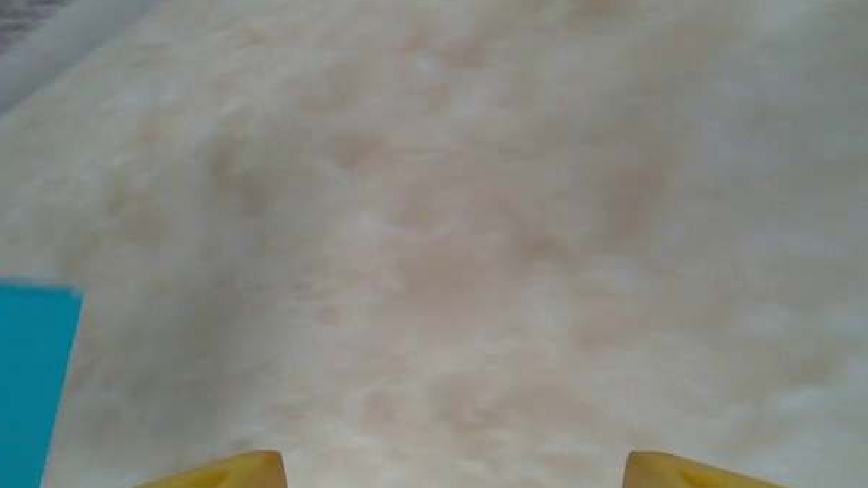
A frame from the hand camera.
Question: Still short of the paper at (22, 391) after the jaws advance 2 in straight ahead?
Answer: Yep.

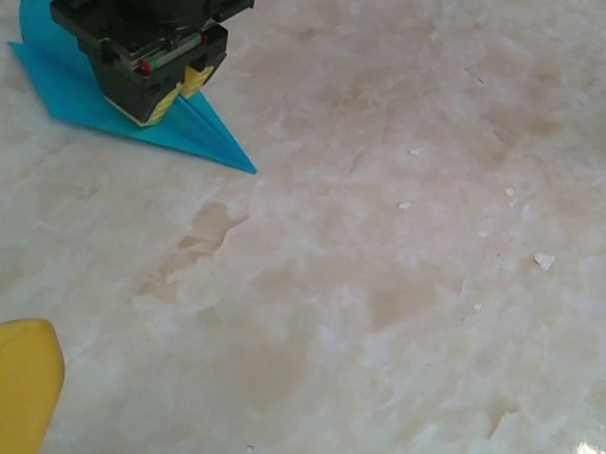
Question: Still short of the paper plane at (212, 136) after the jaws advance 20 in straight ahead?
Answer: Nope.

